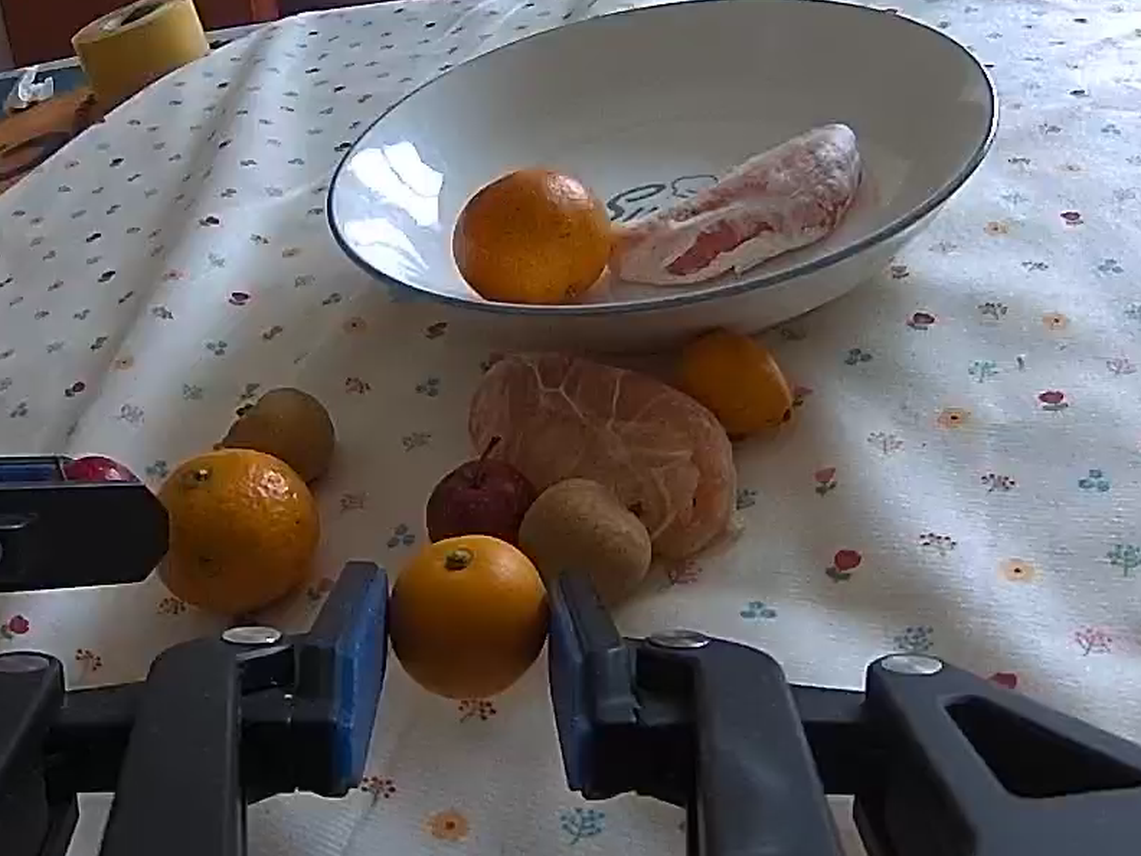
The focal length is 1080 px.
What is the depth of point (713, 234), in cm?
29.1
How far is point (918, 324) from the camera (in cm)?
26.8
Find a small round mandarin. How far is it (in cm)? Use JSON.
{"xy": [470, 617], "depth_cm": 12.9}
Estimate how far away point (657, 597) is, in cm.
21.8
